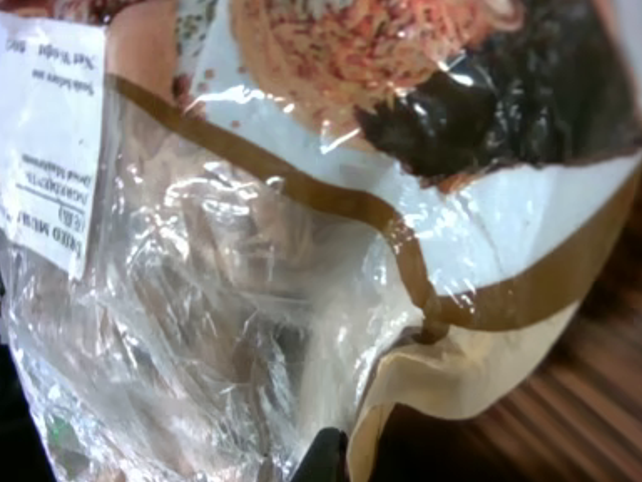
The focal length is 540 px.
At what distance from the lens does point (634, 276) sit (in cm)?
4.8

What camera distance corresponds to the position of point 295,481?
0.238 feet

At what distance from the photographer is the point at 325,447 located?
0.269ft

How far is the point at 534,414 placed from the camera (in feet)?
0.189

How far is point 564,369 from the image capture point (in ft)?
0.176

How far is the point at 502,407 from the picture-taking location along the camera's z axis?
61mm
